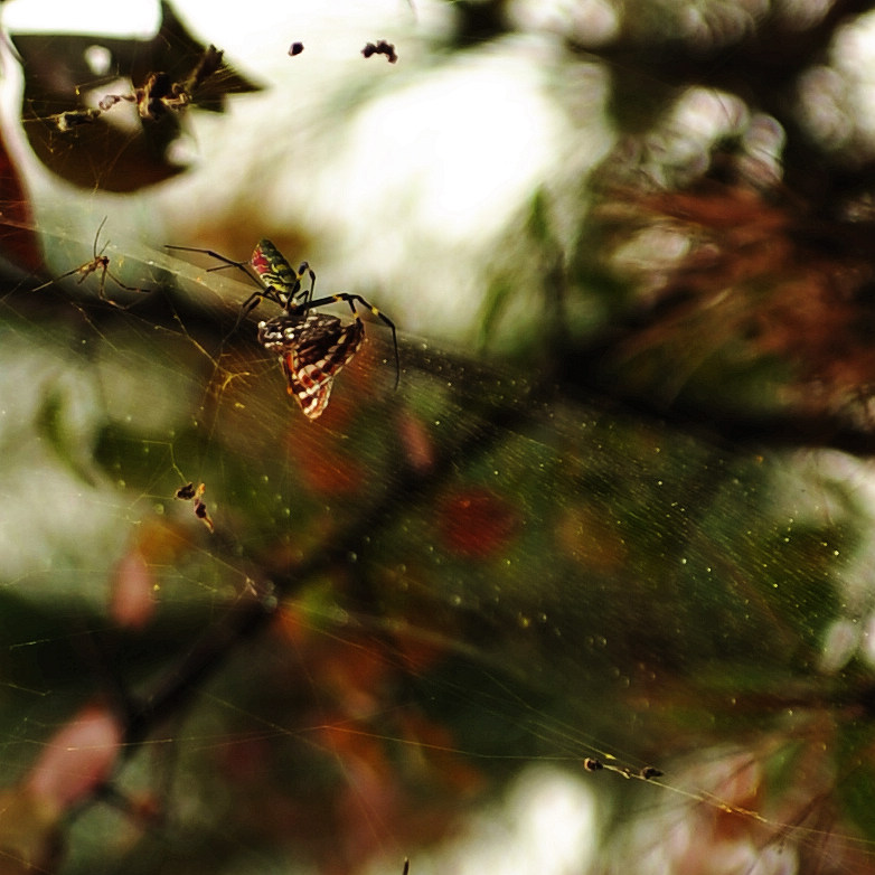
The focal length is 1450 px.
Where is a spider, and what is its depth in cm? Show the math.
Pixel: (301, 325)
Edge pixels: (191, 246), (395, 385)
Span in pixels = √((395 − 191)² + (385 − 246)²) = 247 px
Real span ≈ 6.2 cm
Depth = focal length × real span / span in pixels = 1450 × 6.2 / 247 = 36.4 cm
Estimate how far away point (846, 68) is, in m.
0.343
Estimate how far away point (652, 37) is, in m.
0.352
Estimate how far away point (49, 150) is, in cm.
37.4
